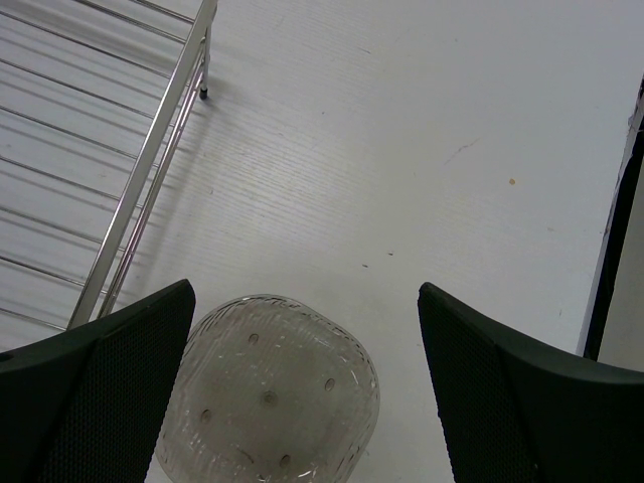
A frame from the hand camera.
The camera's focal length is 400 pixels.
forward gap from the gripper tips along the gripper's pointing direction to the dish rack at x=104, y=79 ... 195 mm.
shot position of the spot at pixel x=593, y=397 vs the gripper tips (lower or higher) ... Lower.
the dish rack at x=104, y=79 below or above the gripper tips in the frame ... Above.
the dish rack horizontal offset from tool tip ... Left: 156 mm.
